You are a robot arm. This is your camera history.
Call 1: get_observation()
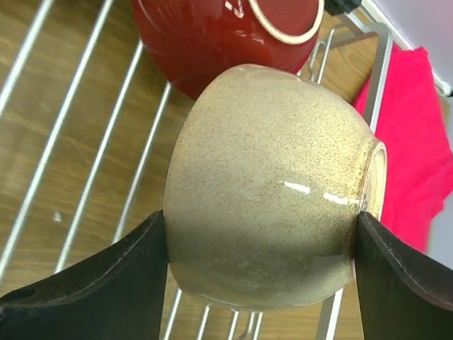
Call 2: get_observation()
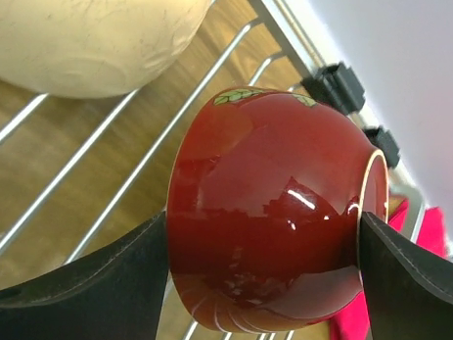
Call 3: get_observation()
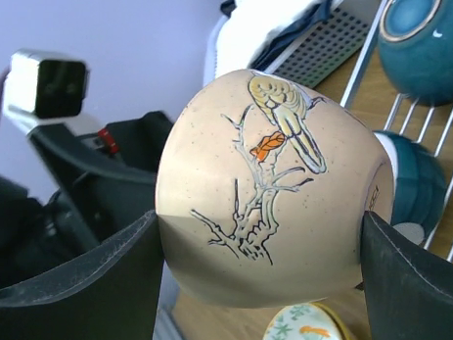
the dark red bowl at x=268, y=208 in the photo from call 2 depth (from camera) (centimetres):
12.5
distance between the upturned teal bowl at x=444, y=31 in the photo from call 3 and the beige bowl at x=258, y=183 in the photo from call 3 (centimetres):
24.9
